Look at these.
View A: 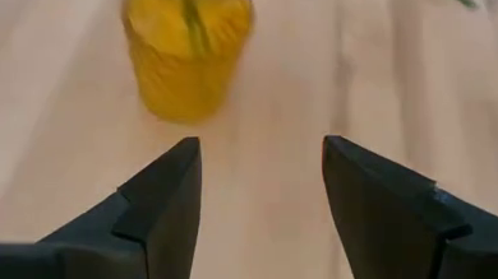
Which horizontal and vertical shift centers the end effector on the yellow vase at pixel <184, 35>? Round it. left: 3cm, then up: 1cm
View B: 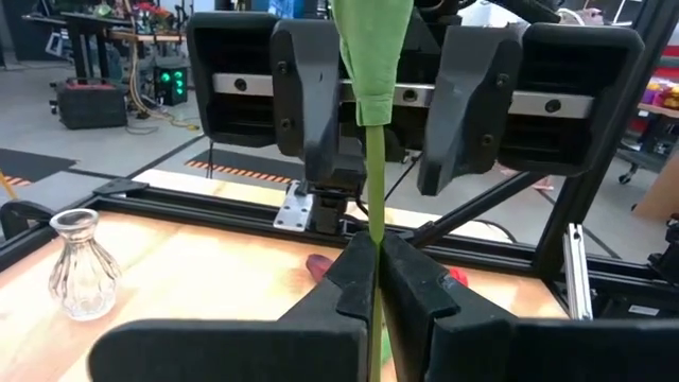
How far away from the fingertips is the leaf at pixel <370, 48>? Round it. 6cm
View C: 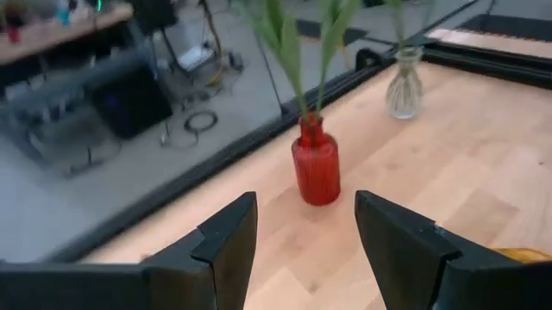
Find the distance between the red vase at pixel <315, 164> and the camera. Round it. 34cm
